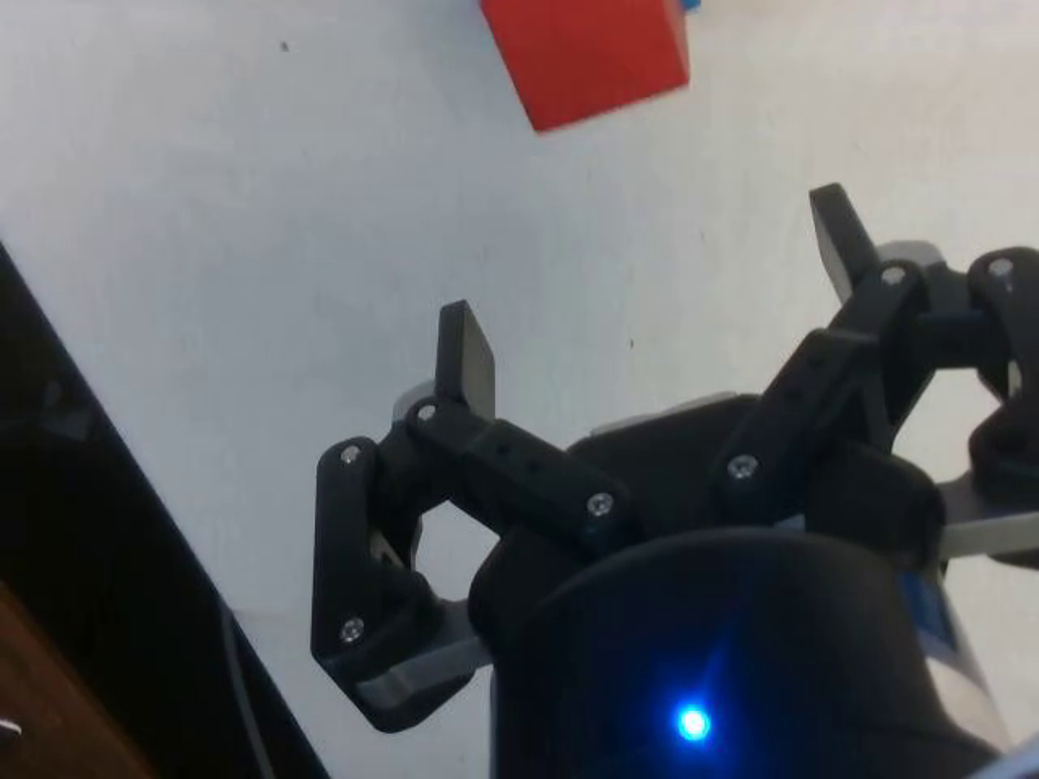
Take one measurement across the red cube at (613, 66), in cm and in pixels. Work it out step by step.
Physical span ≈ 5.1 cm
Endpoints: (505, 66), (689, 66)
Span in pixels = 689 - 505 = 184 px
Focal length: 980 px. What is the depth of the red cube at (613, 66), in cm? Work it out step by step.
Depth = focal length × physical span / span in pixels = 980 × 5.1 / 184 = 27.2 cm
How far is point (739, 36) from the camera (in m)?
0.374
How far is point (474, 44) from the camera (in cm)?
38.5
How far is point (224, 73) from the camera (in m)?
0.403
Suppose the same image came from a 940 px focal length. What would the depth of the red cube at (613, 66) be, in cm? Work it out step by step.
Depth = focal length × physical span / span in pixels = 940 × 5.1 / 184 = 26.1 cm
